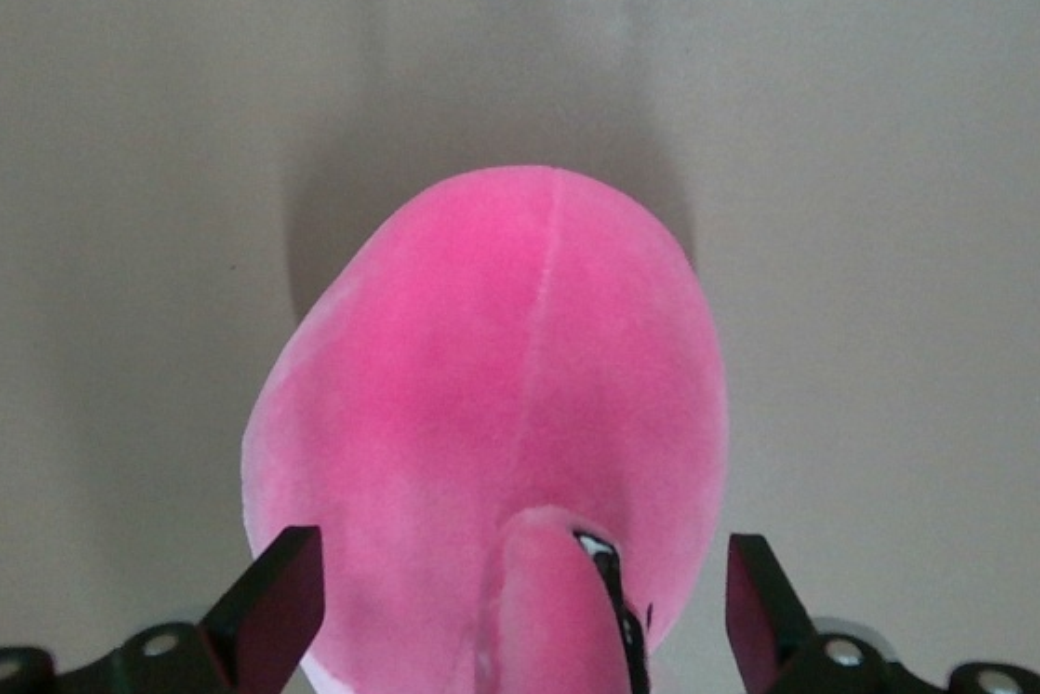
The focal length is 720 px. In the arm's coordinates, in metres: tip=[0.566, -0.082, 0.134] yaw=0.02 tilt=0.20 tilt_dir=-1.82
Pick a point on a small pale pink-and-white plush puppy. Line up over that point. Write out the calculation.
Small pale pink-and-white plush puppy: pixel (493, 412)
Going straight down, the gripper lands at: (525, 580)
Gap right in the picture ≈ -0.005 m
Gap up in the picture ≈ 0.041 m
Picture right, in the arm's axes = (cos(yaw), sin(yaw)) = (cos(0.02), sin(0.02)) = (1.000, 0.020)
Picture up, in the arm's axes = (-sin(yaw), cos(yaw)) = (-0.020, 1.000)
Move = gap right × picture right + gap up × picture up = -0.005 × (1.000, 0.020) + 0.041 × (-0.020, 1.000) = (-0.006, 0.041) m
Target = tip + move = (0.566, -0.082) + (-0.006, 0.041) = (0.560, -0.041) m
Length of the move = √((-0.006)² + 0.041²) = 0.041 m
Lined up before the move (within 0.02 m)? 0.041 ≥ 0.02, so no
